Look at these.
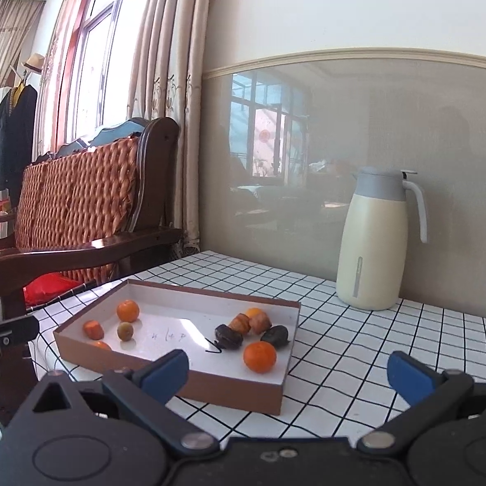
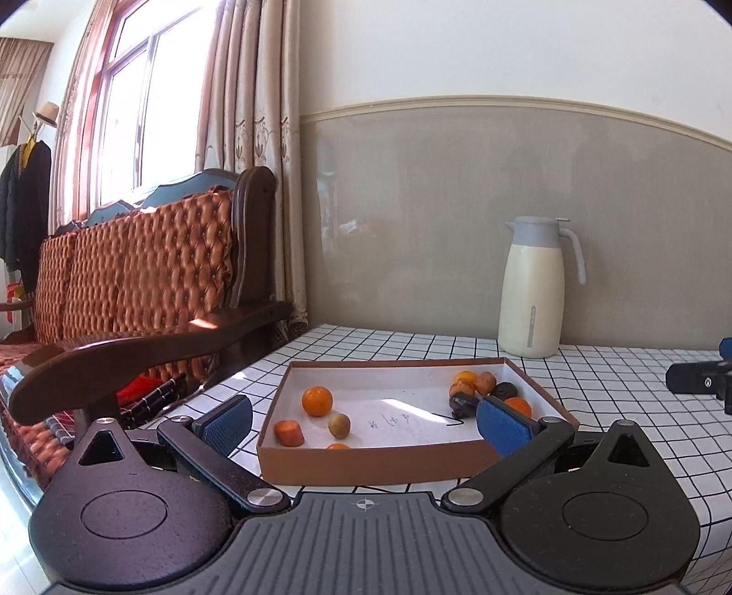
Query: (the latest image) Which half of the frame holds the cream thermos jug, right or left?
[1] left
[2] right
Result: 2
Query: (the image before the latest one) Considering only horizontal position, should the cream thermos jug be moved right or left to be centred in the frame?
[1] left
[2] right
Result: 1
